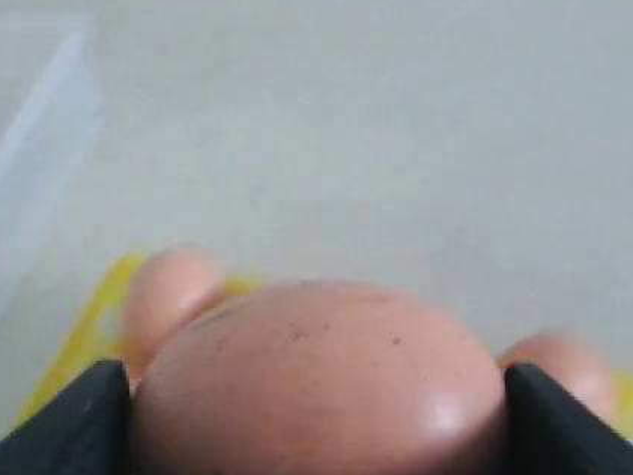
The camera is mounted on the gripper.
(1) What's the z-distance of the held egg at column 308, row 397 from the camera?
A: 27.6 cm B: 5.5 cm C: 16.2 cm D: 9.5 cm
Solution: D: 9.5 cm
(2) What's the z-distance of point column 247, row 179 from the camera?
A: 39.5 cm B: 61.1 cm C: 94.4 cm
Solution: A: 39.5 cm
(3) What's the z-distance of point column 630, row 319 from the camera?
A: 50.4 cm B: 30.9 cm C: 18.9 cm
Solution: B: 30.9 cm
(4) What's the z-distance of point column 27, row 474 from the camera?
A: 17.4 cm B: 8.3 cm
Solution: B: 8.3 cm
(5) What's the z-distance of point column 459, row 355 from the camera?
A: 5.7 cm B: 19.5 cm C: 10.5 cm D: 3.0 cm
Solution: C: 10.5 cm
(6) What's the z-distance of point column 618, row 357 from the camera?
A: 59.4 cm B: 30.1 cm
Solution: B: 30.1 cm
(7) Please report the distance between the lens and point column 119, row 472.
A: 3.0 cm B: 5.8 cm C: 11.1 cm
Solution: C: 11.1 cm
